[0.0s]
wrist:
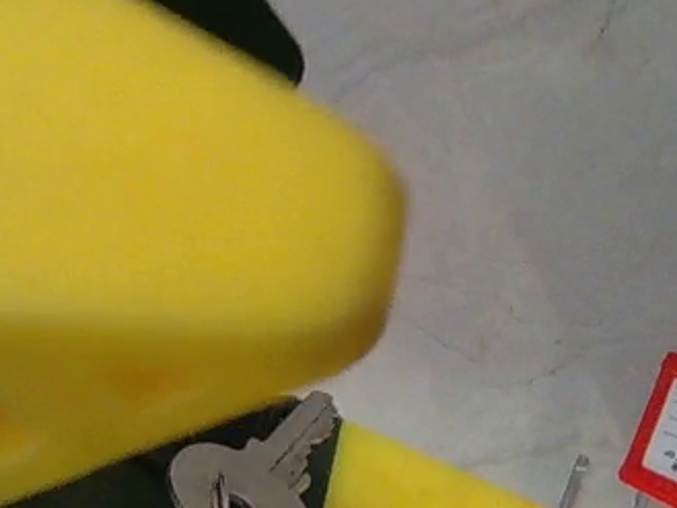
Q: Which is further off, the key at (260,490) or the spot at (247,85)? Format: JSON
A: {"value": "key at (260,490)"}
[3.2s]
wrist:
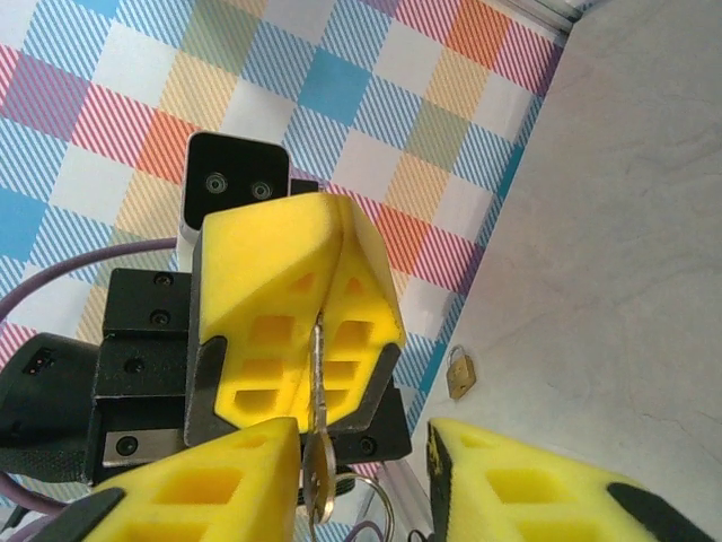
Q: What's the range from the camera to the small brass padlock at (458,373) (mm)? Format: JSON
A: {"value_mm": 601}
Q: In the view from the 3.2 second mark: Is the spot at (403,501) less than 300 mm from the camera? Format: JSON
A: {"value": false}
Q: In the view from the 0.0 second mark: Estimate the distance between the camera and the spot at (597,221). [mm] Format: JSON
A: {"value_mm": 319}
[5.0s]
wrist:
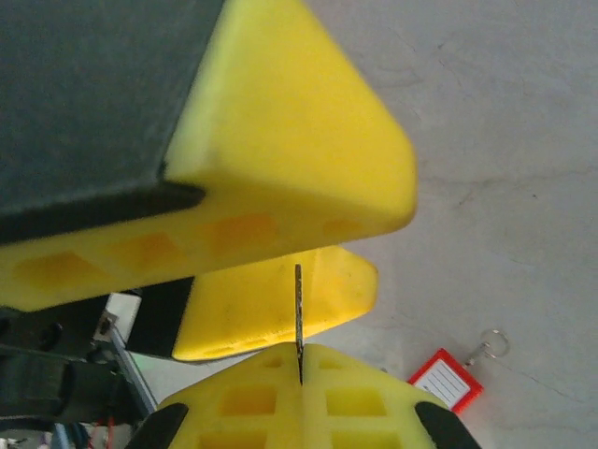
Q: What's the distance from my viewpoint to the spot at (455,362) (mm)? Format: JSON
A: {"value_mm": 269}
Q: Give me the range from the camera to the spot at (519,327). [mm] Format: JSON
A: {"value_mm": 277}
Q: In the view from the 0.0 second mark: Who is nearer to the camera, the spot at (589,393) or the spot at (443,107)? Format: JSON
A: {"value": "spot at (589,393)"}
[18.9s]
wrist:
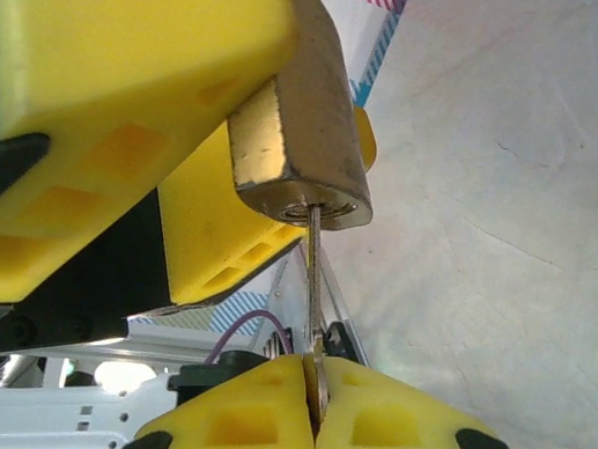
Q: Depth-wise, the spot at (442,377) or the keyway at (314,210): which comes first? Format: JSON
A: {"value": "keyway at (314,210)"}
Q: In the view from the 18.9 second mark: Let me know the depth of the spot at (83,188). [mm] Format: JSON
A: {"value_mm": 62}
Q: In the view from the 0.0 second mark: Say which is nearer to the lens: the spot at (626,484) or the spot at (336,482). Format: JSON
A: {"value": "spot at (336,482)"}
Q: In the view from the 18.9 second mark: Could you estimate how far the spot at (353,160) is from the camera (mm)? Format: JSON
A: {"value_mm": 76}
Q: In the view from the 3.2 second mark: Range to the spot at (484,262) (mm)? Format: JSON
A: {"value_mm": 660}
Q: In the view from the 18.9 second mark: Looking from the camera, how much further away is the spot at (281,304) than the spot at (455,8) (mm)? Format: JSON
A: {"value_mm": 276}
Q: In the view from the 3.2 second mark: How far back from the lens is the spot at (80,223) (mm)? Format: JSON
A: {"value_mm": 608}
